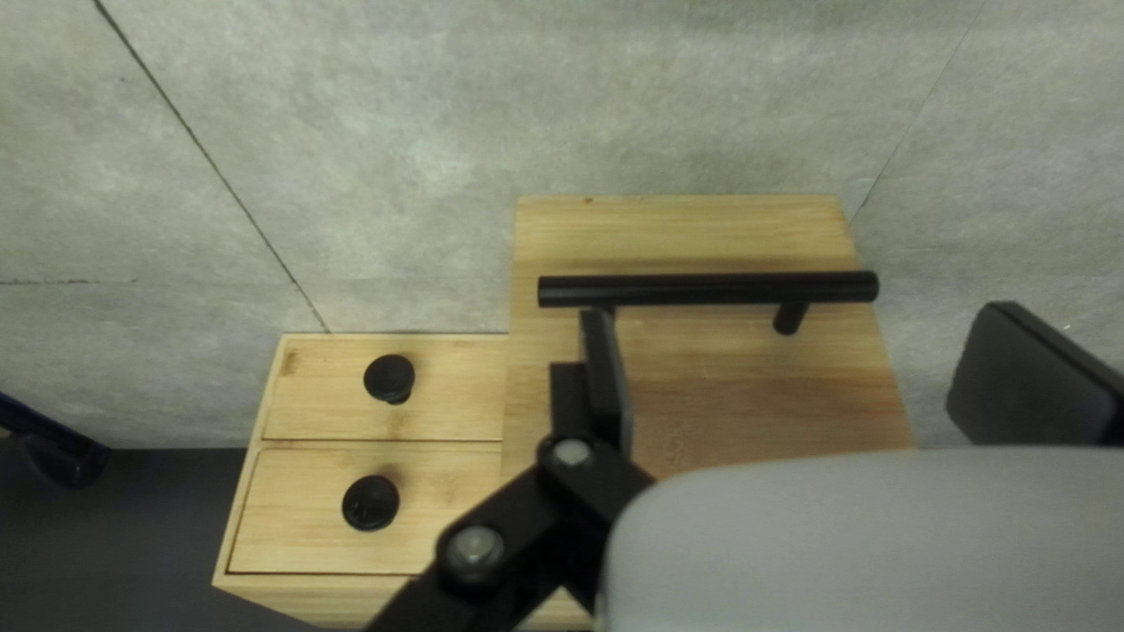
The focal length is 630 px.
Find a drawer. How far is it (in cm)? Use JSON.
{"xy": [322, 406], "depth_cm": 40.0}
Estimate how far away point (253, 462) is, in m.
0.383
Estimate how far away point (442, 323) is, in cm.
42.0
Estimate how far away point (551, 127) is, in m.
0.271
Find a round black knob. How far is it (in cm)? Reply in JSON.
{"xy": [372, 492], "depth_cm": 34.9}
